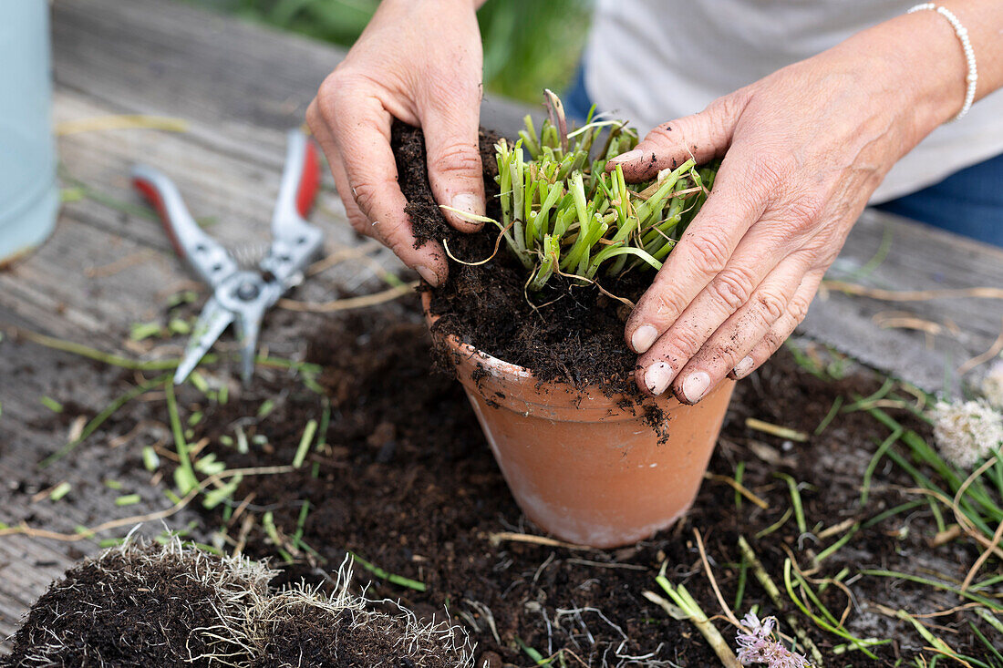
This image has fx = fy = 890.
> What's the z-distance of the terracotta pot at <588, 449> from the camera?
37.8cm
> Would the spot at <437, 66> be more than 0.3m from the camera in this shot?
Yes
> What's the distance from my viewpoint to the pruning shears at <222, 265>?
54.3cm
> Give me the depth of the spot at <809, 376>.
50.0cm
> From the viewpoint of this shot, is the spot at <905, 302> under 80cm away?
Yes
